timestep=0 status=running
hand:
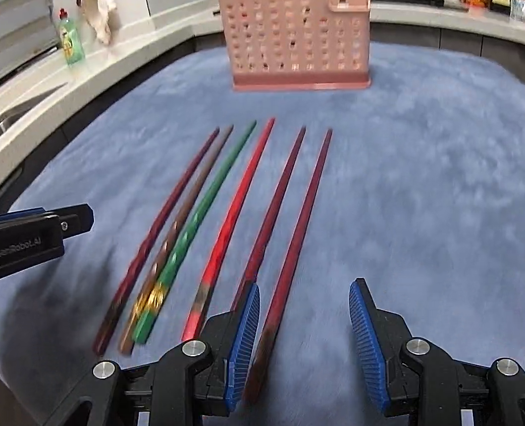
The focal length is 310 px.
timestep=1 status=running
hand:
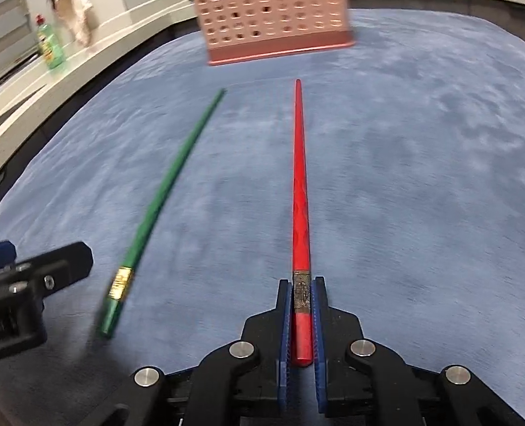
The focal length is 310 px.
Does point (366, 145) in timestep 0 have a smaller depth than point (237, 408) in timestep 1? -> No
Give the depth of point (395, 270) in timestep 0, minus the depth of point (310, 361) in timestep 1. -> 6.2 cm
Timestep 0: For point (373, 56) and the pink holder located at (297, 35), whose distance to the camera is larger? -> Point (373, 56)
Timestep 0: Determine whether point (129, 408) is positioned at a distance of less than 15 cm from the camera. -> Yes
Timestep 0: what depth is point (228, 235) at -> Approx. 20.5 cm
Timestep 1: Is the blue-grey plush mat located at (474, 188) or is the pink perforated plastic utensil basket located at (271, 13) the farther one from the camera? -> The pink perforated plastic utensil basket
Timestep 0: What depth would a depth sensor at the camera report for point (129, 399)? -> Approx. 6.7 cm
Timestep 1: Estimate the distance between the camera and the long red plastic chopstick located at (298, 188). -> Approx. 16.5 cm
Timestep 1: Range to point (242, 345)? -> Approx. 7.8 cm
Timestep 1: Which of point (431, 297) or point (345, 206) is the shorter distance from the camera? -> Point (431, 297)
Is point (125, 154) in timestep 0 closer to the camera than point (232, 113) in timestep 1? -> No
